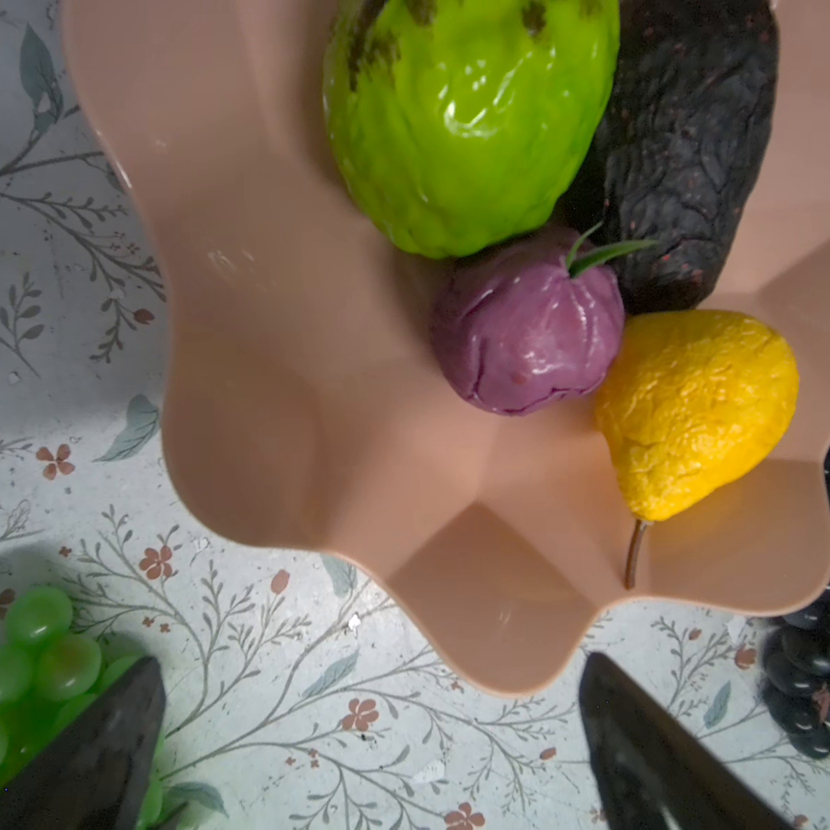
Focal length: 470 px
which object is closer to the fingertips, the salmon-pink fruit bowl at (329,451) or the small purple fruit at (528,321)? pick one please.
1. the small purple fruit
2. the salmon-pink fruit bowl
2
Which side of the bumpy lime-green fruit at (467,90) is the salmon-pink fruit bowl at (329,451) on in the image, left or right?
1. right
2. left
2
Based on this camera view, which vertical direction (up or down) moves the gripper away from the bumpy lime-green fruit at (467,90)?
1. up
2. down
2
